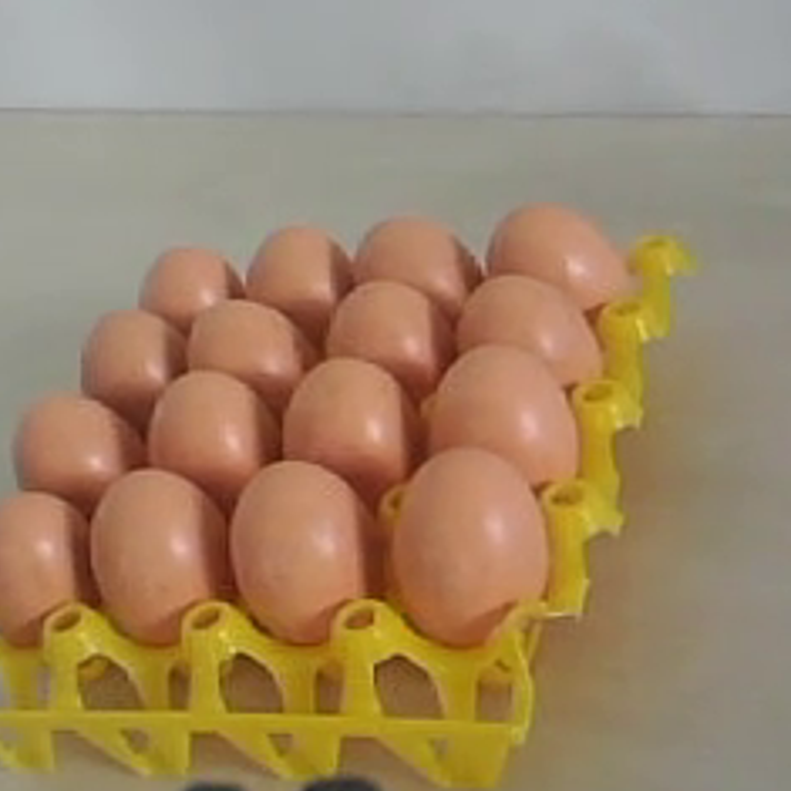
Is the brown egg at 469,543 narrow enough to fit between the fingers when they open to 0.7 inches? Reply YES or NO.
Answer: NO.
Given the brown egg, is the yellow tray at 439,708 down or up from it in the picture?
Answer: Down.
